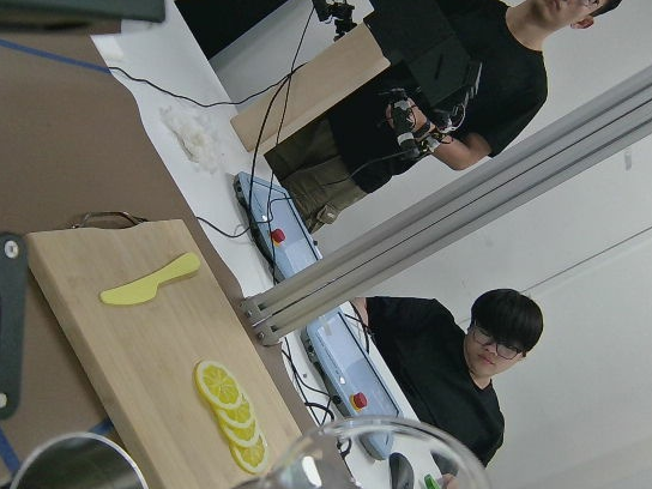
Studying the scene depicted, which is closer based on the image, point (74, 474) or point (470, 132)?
point (74, 474)

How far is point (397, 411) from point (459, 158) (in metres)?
0.829

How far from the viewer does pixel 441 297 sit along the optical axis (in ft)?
8.510

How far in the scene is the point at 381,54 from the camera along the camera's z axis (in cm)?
125.5

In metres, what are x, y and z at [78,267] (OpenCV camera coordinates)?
(-0.218, 0.021, 0.488)

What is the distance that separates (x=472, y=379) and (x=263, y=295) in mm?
1084

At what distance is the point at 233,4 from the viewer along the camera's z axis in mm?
2510

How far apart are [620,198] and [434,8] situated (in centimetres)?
154.6

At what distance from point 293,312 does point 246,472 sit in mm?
214

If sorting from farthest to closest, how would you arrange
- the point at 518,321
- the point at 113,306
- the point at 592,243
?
1. the point at 592,243
2. the point at 518,321
3. the point at 113,306

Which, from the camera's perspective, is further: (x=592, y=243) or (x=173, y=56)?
(x=592, y=243)

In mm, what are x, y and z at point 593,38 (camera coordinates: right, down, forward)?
(1097, -842, 2285)

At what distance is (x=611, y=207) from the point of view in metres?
2.350

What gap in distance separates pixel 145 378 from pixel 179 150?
2.128ft

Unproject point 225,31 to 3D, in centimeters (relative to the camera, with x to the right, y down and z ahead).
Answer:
(-45.5, -96.7, 254.2)

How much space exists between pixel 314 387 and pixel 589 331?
6.111 feet

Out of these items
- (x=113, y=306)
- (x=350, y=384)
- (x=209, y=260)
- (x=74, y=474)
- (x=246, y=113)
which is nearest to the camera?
(x=74, y=474)

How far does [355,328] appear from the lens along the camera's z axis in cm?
134.0

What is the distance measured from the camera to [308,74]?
130.1cm

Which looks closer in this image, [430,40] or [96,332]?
[96,332]

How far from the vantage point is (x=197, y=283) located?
2.083 ft

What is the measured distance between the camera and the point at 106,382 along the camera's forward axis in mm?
450

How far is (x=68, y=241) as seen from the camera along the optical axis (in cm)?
49.4
